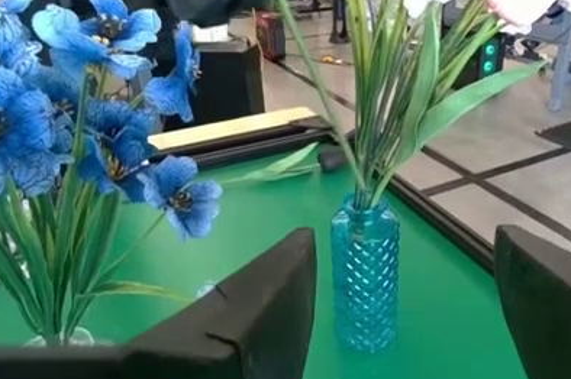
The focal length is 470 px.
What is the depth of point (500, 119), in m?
3.08
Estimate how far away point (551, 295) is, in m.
0.08
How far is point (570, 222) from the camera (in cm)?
203.5
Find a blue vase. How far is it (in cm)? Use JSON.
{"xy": [365, 227], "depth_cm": 35.4}
